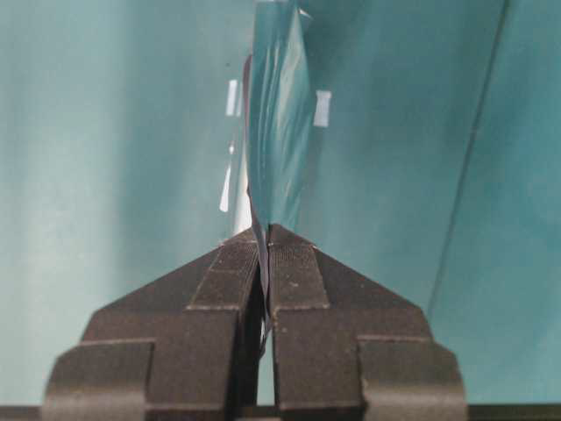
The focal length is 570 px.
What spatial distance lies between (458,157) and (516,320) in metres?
0.123

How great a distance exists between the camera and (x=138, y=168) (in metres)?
0.286

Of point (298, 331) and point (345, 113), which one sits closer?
point (298, 331)

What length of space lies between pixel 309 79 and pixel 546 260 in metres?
0.186

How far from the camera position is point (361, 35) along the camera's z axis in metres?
0.275

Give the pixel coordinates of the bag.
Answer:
[276,132]

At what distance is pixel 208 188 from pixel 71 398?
0.221m

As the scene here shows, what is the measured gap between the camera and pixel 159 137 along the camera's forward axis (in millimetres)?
281

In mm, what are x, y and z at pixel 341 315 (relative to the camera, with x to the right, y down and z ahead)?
(10, 15, 88)

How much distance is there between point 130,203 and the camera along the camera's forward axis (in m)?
0.293

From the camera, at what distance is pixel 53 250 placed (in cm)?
29.8

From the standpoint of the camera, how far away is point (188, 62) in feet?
0.881

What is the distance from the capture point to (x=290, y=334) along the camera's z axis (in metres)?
0.085

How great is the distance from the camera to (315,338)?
81mm

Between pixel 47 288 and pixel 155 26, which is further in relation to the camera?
pixel 47 288

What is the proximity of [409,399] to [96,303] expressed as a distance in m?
0.265

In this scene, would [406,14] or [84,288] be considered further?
[84,288]

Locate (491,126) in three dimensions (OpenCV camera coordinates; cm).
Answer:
(11.4, -4.9, 30.5)
